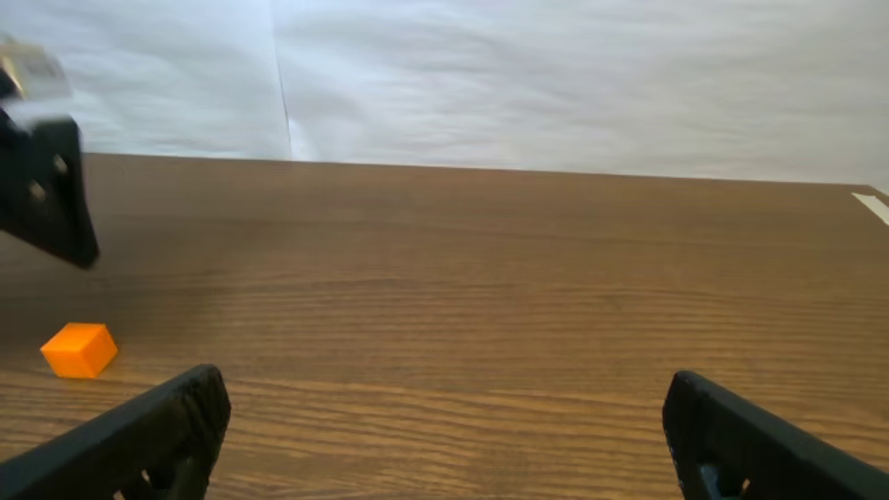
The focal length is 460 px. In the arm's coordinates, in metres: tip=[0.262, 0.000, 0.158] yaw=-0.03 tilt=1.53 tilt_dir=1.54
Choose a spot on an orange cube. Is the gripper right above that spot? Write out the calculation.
Orange cube: pixel (79, 349)
Going straight down, the gripper lands: below the picture
Offset right in the picture ≈ -0.240 m
Offset up in the picture ≈ 0.149 m
Picture right, in the arm's axes = (cos(yaw), sin(yaw)) = (cos(-0.03), sin(-0.03)) = (1.000, -0.030)
Picture up, in the arm's axes = (-sin(yaw), cos(yaw)) = (0.030, 1.000)
Move = offset right * picture right + offset up * picture up = -0.240 * (1.000, -0.030) + 0.149 * (0.030, 1.000) = (-0.236, 0.156) m
Target = tip + move = (0.262, 0.000) + (-0.236, 0.156) = (0.026, 0.156) m
Distance to move = sqrt((-0.236)^2 + 0.156^2) = 0.283 m
Lined up (within 0.02 m)? 0.283 >= 0.02, so no
